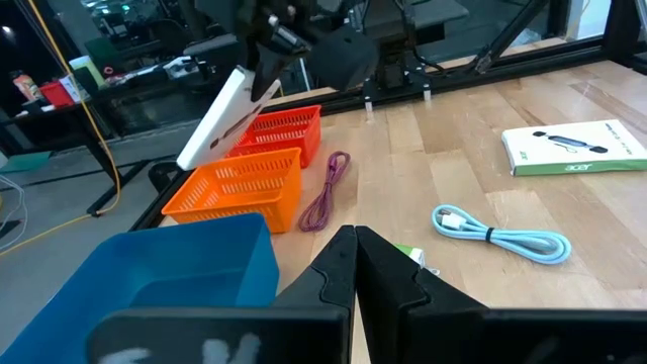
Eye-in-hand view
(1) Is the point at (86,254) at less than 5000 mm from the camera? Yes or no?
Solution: Yes.
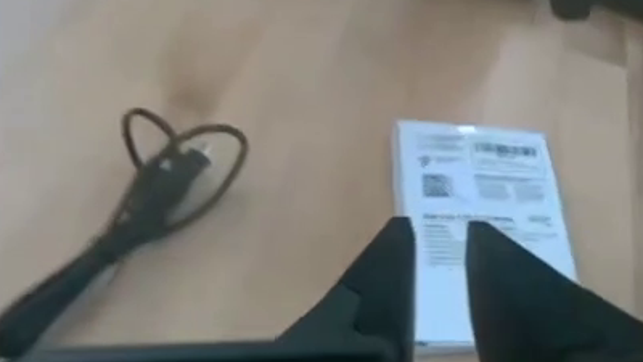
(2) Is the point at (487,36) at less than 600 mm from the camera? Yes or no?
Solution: Yes.
